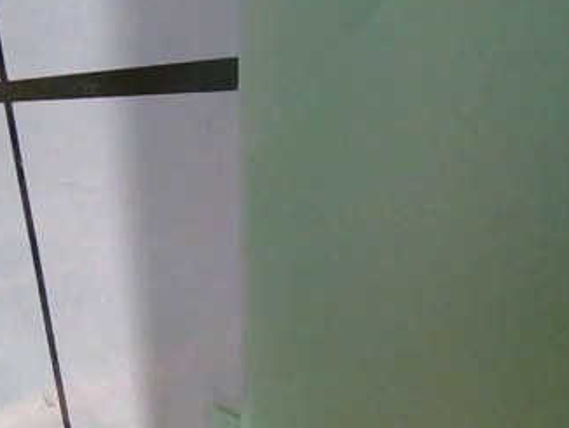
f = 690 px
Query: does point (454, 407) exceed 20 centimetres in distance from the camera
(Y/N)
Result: N
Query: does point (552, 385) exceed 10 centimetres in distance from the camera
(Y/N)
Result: N
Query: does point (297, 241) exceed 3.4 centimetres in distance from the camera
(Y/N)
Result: Y
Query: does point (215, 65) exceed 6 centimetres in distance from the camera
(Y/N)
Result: Y
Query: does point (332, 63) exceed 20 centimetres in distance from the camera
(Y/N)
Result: N
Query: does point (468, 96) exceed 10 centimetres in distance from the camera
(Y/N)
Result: N
